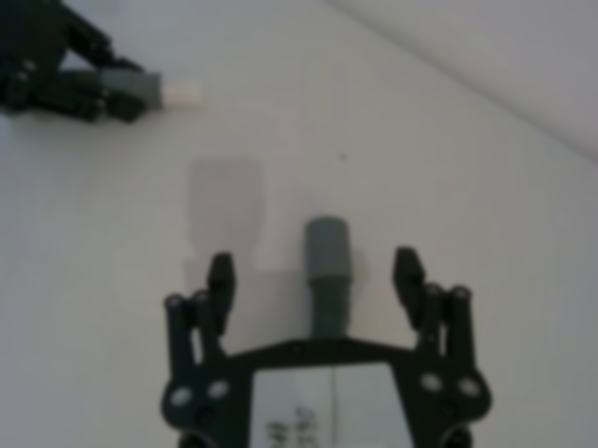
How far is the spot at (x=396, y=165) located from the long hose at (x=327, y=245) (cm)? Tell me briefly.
Roughly 13.0 centimeters in a straight line.
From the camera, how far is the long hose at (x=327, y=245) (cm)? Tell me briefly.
I'd say 23.4 centimeters.
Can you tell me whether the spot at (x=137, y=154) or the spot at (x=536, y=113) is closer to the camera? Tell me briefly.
The spot at (x=137, y=154), I think.
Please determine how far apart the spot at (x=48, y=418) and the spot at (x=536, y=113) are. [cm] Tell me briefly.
About 48.3 centimeters.
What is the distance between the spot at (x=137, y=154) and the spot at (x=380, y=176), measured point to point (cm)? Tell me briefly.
approx 19.8 centimeters
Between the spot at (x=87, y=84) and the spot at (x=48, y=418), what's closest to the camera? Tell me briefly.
The spot at (x=48, y=418), it seems.
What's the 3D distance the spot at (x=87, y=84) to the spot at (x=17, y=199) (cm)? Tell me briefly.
Estimated: 9.4 centimeters.
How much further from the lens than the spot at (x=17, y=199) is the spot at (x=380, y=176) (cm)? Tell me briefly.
6.5 centimeters behind.
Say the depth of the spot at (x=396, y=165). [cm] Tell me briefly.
The spot at (x=396, y=165) sits about 32.4 centimeters away.
